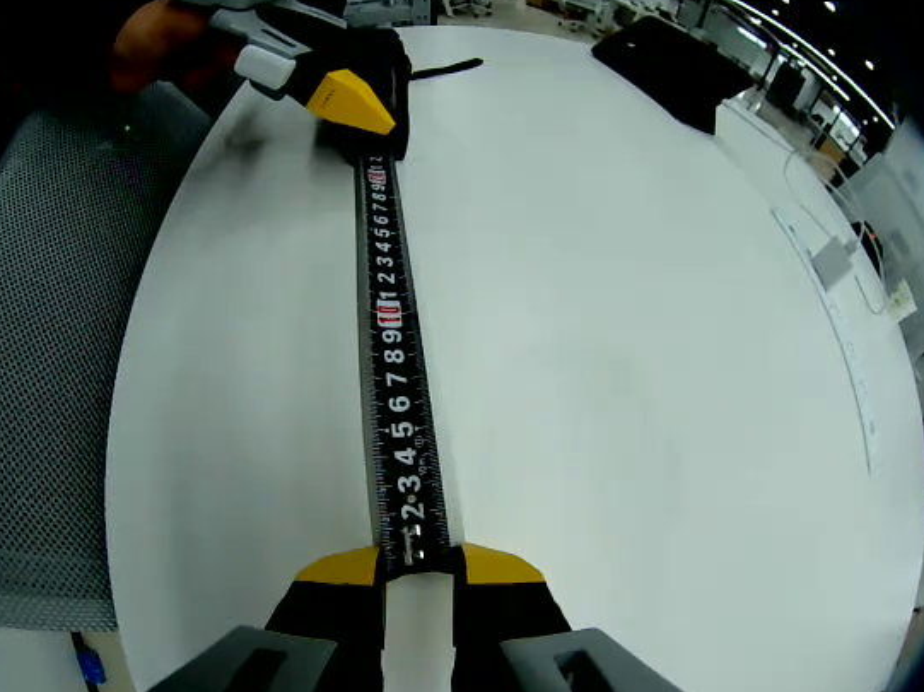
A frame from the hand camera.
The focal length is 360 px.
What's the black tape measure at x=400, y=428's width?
22 millimetres.
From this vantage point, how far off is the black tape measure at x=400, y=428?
124 millimetres.
